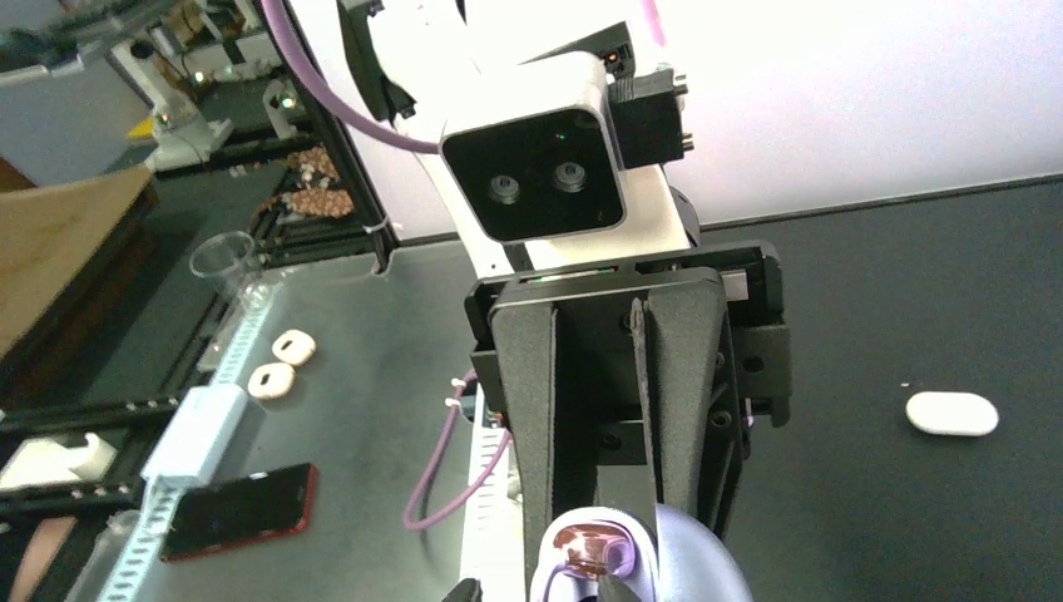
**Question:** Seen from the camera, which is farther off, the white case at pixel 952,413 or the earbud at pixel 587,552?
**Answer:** The white case, I'd say.

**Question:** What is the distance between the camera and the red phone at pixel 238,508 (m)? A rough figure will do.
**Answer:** It's 0.56 metres away.

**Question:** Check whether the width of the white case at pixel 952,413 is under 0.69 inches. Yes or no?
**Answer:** no

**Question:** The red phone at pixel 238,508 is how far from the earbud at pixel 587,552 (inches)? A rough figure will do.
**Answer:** Approximately 23 inches.

